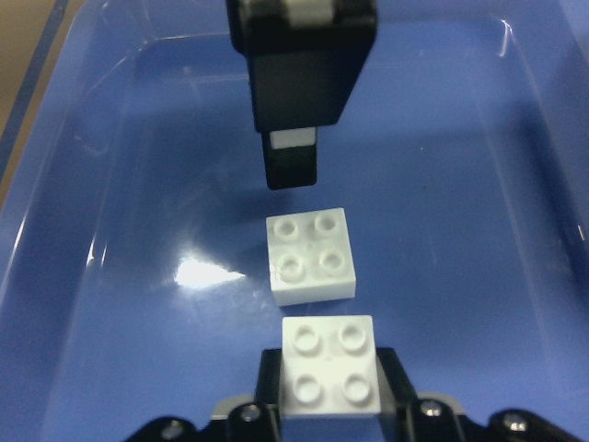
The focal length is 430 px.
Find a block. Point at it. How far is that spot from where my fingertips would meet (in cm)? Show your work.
Where the fingertips would meet: at (327, 375), depth ≈ 16.0 cm
Block: at (309, 250), depth ≈ 16.6 cm
Forward = object depth - fingertip depth = 16.6 - 16.0 = 0.6 cm
Right of the fingertips ≈ -0.7 cm
Down from the fingertips ≈ -4.6 cm
Total distance = √(forward² + right² + down²) = √(0.6² + (-0.7)² + (-4.6)²) = 4.7 cm
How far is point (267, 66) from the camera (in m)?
0.095
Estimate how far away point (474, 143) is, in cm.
20.7
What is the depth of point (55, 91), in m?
0.209
